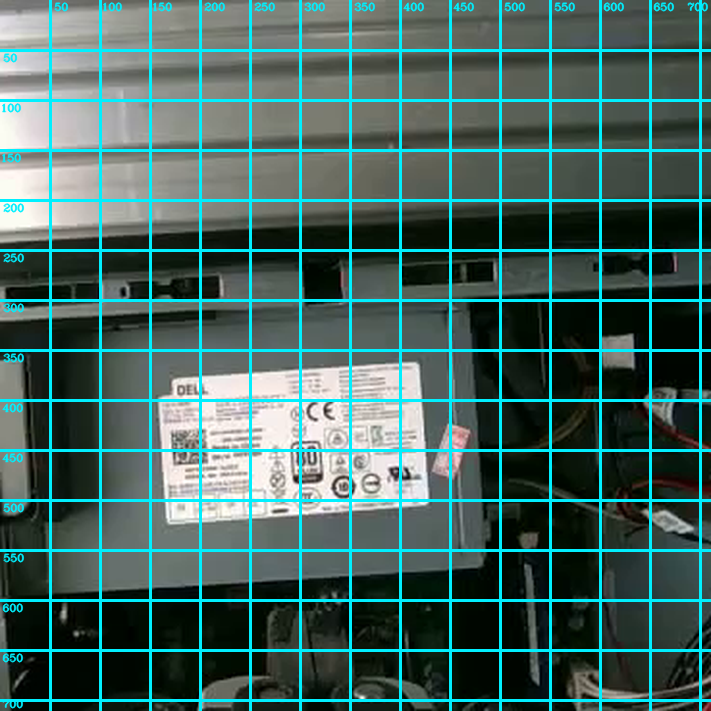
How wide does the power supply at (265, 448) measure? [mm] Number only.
77
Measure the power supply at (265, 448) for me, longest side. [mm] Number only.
119
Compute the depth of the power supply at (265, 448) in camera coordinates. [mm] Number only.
224
